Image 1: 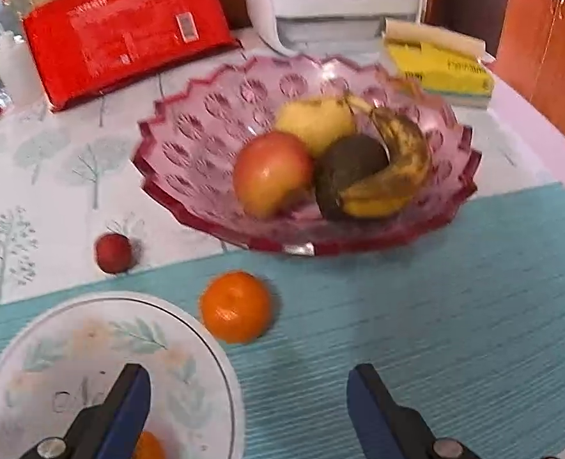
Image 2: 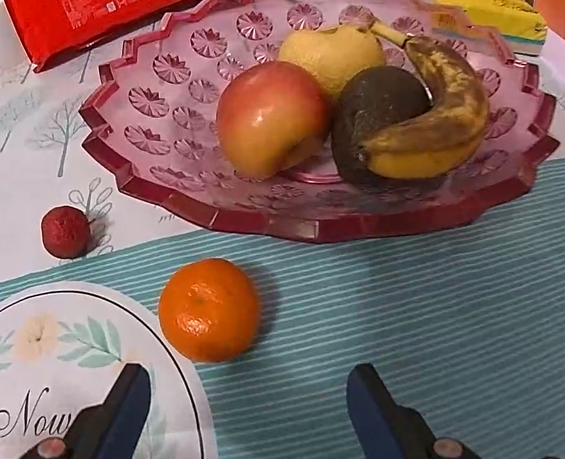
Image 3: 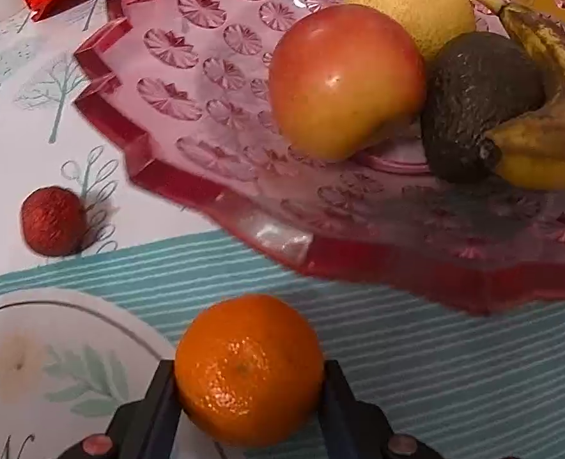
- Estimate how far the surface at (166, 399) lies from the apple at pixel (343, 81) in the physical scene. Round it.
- 12 centimetres
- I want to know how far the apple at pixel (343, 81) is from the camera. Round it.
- 13 centimetres
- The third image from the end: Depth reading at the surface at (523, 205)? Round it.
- 34 centimetres
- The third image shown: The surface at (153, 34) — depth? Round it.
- 16 centimetres
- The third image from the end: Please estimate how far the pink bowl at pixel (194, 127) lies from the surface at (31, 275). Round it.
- 20 centimetres
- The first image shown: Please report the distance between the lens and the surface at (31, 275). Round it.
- 29 centimetres
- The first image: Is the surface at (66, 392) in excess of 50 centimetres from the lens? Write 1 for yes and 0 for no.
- 0
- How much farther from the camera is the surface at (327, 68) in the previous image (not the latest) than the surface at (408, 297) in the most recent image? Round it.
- 9 centimetres
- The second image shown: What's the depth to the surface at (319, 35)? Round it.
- 24 centimetres
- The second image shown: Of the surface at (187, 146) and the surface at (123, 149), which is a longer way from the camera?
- the surface at (187, 146)
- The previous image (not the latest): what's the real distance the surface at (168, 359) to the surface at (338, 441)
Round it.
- 9 centimetres
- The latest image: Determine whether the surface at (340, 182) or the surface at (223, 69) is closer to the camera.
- the surface at (340, 182)
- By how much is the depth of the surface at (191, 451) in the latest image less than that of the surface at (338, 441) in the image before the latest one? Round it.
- 3 centimetres
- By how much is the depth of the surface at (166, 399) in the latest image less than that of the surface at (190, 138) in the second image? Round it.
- 14 centimetres
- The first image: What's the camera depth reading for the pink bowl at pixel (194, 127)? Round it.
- 35 centimetres
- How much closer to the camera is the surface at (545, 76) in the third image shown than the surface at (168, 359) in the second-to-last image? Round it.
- 4 centimetres
